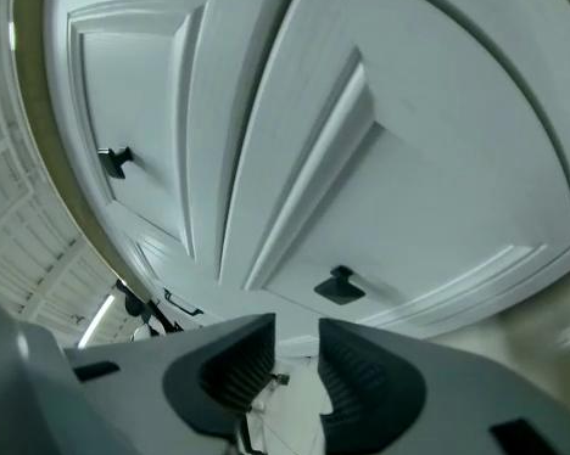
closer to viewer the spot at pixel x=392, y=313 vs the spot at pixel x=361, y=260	The spot at pixel x=361, y=260.
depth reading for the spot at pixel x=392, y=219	97 millimetres.
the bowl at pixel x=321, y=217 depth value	No bowl in view.
